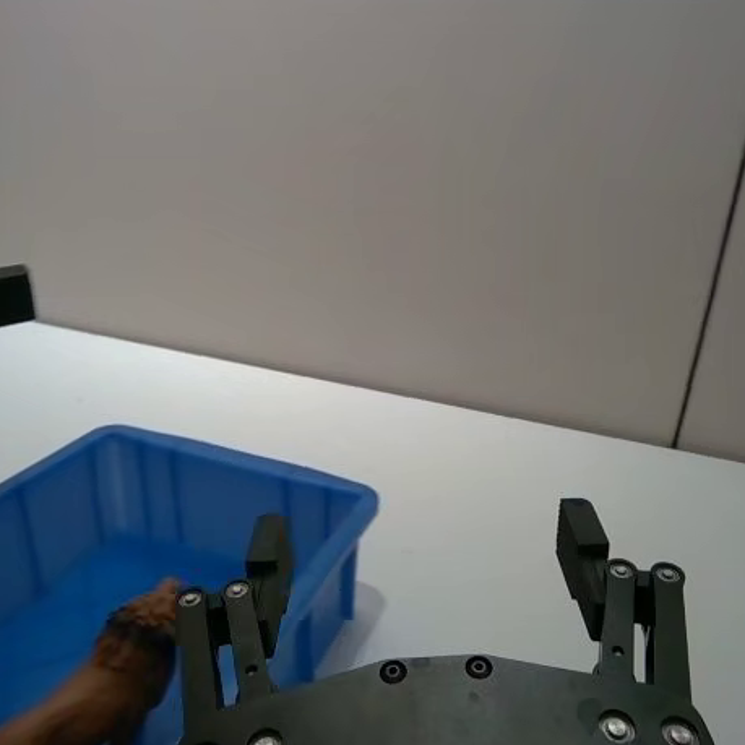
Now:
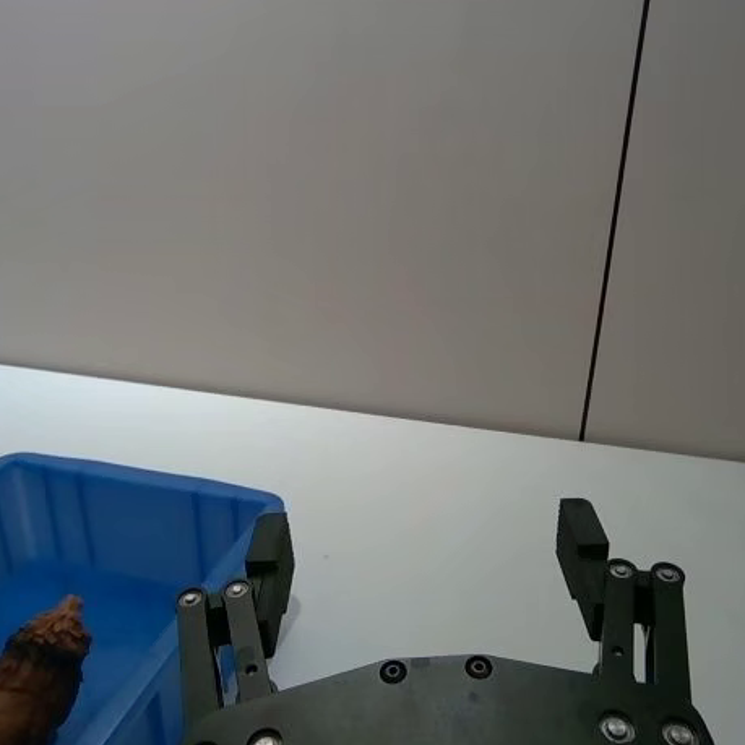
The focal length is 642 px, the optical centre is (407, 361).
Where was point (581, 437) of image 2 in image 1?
[674, 444]
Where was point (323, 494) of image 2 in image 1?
[406, 486]
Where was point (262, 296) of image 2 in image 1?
[349, 279]
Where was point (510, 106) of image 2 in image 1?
[625, 91]
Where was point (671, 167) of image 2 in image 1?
out of view
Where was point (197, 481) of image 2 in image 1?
[289, 467]
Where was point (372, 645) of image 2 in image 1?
[459, 649]
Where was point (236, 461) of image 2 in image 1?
[317, 446]
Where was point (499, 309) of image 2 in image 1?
[595, 305]
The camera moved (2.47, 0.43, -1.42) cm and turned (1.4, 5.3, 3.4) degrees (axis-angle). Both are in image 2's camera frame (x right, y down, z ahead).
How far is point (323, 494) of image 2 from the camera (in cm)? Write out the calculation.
Match in image 1: (406, 486)
Lens distortion: small
Corrected for the turn = (406, 486) rotated by (-1.4, -5.3, -3.4) degrees = (354, 504)
Shift in x = 354 - 323 = 31 px
Pixels from centre = 354 - 407 = -53 px
Depth = (focal length · move right - pixels from centre · move ahead) / shift = (642 · 2.47 - (-53) · (-1.42)) / 31 = (1585.74 - 75.26) / 31 = 1510.48 / 31 = 48.7 cm
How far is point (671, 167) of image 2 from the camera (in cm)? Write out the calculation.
Match in image 1: out of view, so can't triangulate
Depth by eye ≈ 49.4 cm
